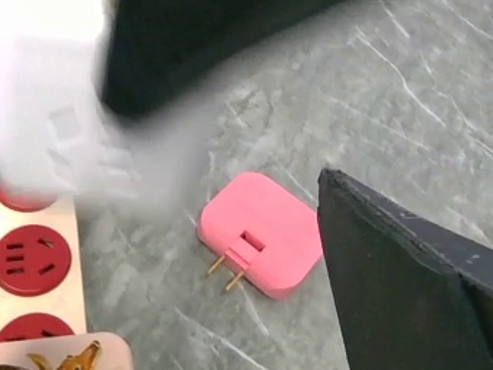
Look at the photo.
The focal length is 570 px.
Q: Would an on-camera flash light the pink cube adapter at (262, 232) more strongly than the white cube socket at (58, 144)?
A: no
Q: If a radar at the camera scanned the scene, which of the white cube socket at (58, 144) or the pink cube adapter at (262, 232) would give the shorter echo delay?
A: the white cube socket
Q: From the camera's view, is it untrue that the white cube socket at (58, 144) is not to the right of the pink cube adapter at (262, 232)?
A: no
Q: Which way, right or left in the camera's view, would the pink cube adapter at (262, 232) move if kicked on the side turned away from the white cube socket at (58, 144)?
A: left
